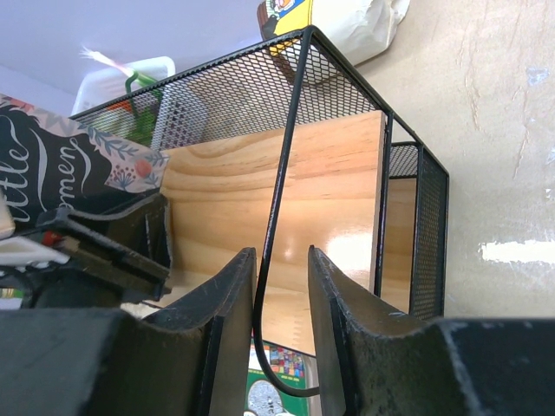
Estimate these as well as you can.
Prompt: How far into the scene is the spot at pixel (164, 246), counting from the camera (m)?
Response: Depth: 0.286 meters.

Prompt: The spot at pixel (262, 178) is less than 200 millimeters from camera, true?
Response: No.

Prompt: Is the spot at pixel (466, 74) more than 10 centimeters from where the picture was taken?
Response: Yes.

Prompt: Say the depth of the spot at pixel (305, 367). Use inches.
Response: About 14.1 inches from the camera.

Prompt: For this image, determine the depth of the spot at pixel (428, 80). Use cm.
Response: 36.1 centimeters or so.

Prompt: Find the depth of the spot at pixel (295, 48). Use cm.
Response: The spot at pixel (295, 48) sits about 15.8 centimeters away.

